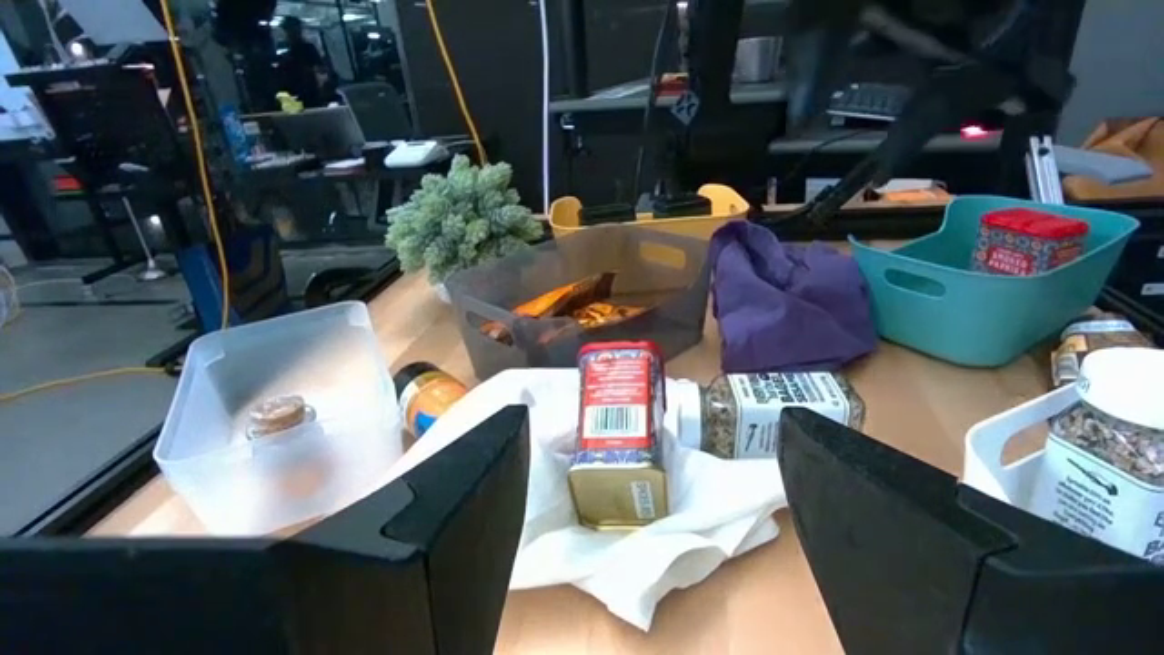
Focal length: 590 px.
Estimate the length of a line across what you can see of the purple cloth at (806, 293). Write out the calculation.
True size ~ 13.0 cm
Edge pixels: (713, 298), (868, 290)
Apparent size = sqrt((868 - 713)**2 + (298 - 290)**2) = 155 px
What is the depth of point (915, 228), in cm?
75.5
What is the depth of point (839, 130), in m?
1.077
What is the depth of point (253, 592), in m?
0.036
